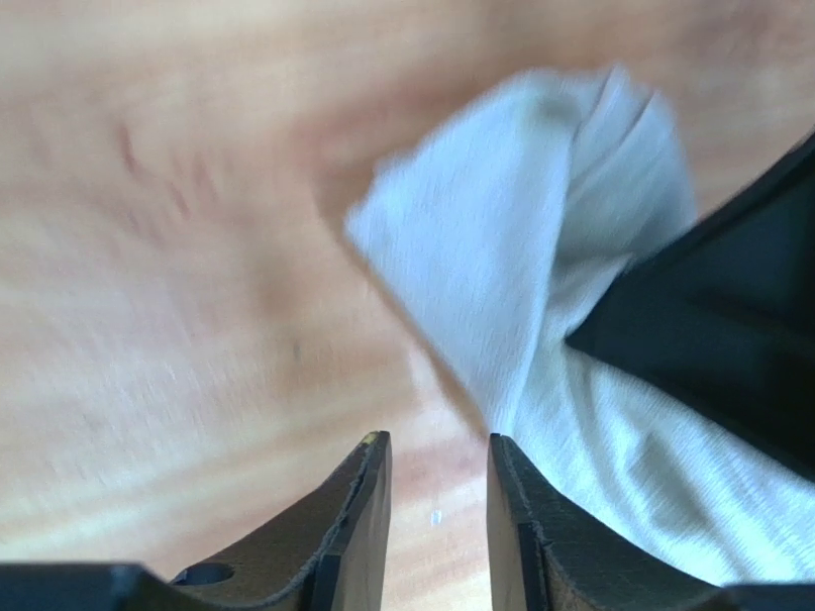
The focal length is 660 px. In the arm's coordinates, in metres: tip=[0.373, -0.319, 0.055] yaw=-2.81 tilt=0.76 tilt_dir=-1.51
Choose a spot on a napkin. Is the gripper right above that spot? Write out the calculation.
Napkin: pixel (531, 259)
Where the gripper would land: (406, 415)
Offset right in the image: about 0.027 m
Offset up in the image: about 0.045 m
Image right, in the arm's axes = (cos(yaw), sin(yaw)) = (cos(-2.81), sin(-2.81)) = (-0.946, -0.326)
Image up, in the arm's axes = (-sin(yaw), cos(yaw)) = (0.326, -0.946)
Move = offset right * image right + offset up * image up = 0.027 * (-0.946, -0.326) + 0.045 * (0.326, -0.946) = (-0.011, -0.051) m
Goal = tip + move = (0.373, -0.319) + (-0.011, -0.051) = (0.362, -0.370) m
Length of the move = sqrt((-0.011)^2 + (-0.051)^2) = 0.052 m
Lined up (within 0.02 m)? 0.052 >= 0.02, so no
